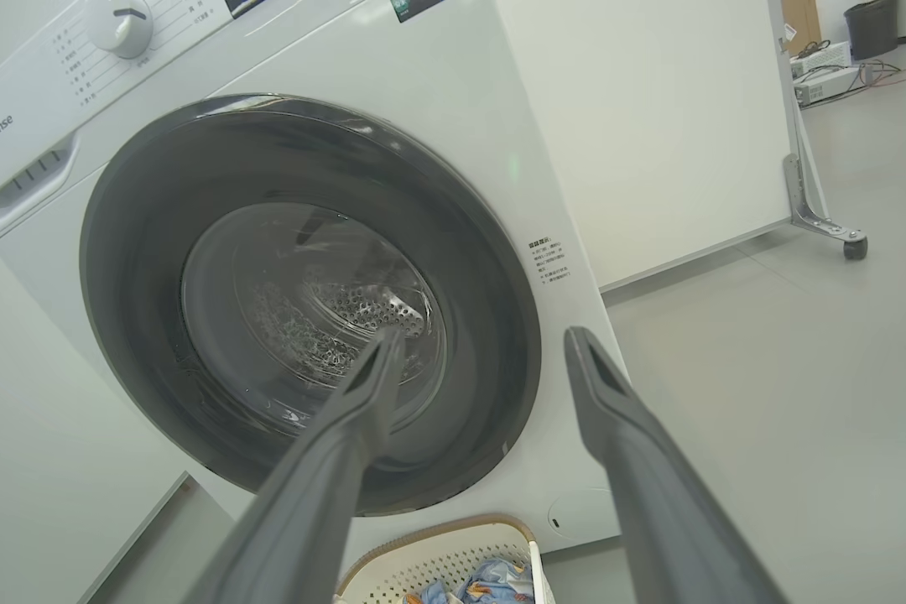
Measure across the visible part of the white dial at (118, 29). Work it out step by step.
Physical size ≈ 5.2 cm
Edges: (88, 29), (153, 29)
Size in pixels = 153 − 88 = 65 px
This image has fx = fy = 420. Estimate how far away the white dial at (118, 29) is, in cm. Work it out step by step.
Distance from the camera = focal length × physical size / size in pixels = 420 × 5.2 / 65 = 33.6 cm
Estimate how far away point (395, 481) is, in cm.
47.0
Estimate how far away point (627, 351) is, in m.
0.935
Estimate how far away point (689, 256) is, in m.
1.041
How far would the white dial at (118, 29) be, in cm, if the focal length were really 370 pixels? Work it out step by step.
Distance from the camera = focal length × physical size / size in pixels = 370 × 5.2 / 65 = 29.6 cm
